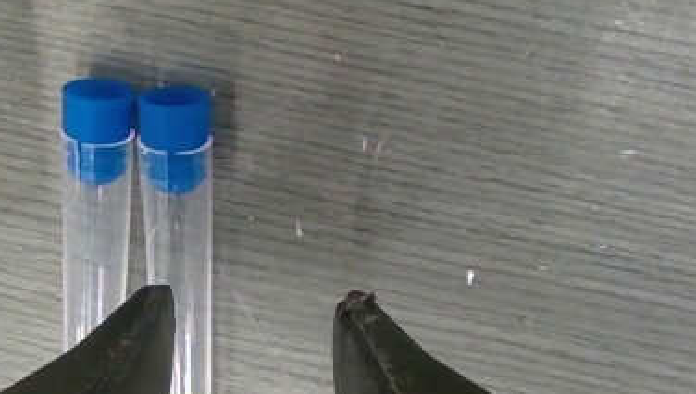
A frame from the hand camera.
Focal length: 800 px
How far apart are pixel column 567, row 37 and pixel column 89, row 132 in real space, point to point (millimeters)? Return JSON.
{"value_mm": 83}

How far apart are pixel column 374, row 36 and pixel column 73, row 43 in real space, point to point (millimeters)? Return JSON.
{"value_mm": 55}

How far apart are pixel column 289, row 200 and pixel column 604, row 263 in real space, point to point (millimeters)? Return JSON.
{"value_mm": 61}

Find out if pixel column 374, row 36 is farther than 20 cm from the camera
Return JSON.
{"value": false}

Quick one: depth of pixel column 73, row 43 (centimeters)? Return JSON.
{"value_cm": 14.3}

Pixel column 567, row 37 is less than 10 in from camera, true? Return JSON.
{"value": true}

